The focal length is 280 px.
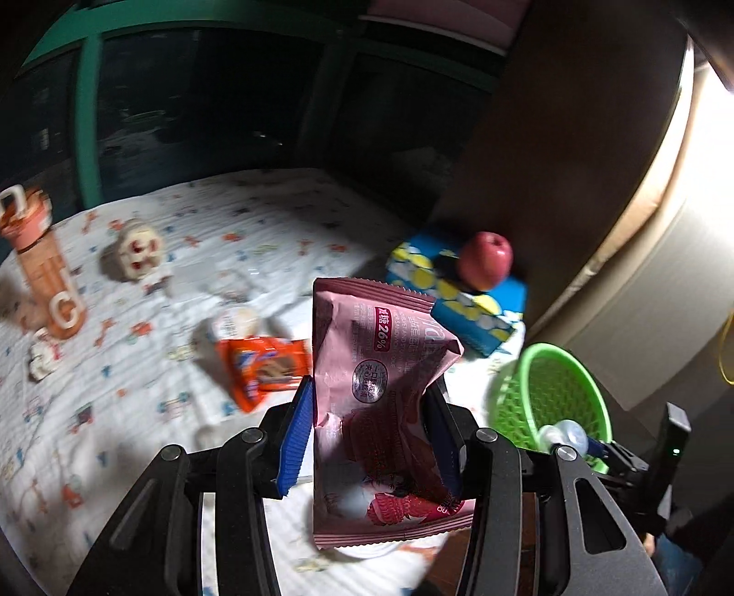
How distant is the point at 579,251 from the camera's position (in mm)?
389

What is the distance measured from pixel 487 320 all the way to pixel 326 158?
678 millimetres

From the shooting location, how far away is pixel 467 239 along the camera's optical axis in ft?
1.686

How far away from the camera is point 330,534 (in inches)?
3.82

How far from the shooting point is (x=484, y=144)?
0.404 m

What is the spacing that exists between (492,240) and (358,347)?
34.6cm

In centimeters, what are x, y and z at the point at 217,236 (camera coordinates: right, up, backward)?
(-27.2, 13.7, -45.2)

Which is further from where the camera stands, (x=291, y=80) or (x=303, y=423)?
(x=291, y=80)

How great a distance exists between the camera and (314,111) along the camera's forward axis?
2.104ft

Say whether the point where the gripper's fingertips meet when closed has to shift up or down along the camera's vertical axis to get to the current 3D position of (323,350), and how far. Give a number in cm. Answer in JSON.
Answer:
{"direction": "up", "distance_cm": 1.9}

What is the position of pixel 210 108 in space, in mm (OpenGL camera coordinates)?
(-337, 440, -423)

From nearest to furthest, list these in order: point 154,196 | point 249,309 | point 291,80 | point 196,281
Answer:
point 249,309 → point 196,281 → point 154,196 → point 291,80

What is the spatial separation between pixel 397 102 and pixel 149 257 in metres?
0.647

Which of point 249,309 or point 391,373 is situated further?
point 249,309

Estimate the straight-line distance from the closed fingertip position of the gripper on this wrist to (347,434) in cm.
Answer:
2.7

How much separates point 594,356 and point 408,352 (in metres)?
0.840

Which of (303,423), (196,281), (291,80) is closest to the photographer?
(303,423)

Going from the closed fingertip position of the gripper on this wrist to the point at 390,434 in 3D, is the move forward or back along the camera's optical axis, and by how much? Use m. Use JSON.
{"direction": "back", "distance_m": 0.019}

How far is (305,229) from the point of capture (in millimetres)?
542

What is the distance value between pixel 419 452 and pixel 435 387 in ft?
0.095

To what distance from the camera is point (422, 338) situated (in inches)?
4.69

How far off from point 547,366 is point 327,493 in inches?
19.49

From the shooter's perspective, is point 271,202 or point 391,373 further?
point 271,202

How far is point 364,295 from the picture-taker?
121mm

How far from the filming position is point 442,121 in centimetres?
53.3

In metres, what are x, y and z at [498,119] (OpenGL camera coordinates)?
(0.227, 0.331, -0.364)

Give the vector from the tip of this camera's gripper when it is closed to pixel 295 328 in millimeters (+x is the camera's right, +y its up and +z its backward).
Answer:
(-88, 15, -217)
